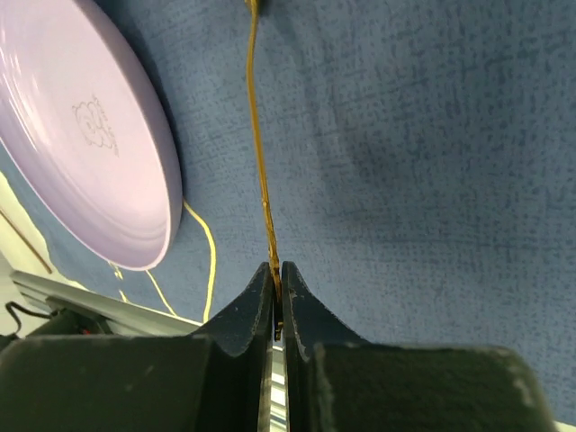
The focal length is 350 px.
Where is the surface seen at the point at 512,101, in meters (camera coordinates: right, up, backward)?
(0.065, 0.034, -0.101)

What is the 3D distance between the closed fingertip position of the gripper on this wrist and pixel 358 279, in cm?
4.5

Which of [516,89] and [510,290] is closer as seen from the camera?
[516,89]

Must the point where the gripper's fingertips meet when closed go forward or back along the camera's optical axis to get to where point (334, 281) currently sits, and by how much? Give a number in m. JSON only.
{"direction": "forward", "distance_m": 0.034}

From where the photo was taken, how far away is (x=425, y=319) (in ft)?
0.526

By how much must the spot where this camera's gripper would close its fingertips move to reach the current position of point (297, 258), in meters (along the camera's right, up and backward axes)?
(0.009, -0.001, -0.041)

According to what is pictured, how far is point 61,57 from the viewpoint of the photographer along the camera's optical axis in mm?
213

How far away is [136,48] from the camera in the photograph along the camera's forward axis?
176 millimetres

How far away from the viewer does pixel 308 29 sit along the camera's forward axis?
0.124 metres

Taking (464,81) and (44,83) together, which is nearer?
(464,81)

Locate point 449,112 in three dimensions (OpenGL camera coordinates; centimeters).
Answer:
(5.2, 3.4, -11.2)

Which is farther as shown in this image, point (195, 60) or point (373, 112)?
point (195, 60)

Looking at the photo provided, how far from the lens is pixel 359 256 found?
16.4 cm

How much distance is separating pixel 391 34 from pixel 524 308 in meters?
0.110

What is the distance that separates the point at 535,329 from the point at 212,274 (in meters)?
0.186

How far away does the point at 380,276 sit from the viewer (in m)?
0.162

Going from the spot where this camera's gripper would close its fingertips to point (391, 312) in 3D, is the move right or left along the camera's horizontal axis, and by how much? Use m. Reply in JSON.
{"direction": "right", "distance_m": 0.054}

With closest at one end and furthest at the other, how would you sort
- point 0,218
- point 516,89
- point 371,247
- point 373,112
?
1. point 516,89
2. point 373,112
3. point 371,247
4. point 0,218

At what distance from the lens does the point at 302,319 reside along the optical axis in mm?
86

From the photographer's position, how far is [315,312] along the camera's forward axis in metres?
0.091

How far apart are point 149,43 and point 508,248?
0.591 feet

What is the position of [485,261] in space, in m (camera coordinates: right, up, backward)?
(0.074, -0.016, -0.131)

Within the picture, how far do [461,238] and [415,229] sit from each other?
0.017 meters

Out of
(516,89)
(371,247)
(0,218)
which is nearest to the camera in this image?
(516,89)

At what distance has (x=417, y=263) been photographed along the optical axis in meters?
0.148

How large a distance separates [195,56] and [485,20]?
0.380 ft

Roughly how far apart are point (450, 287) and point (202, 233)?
148 mm
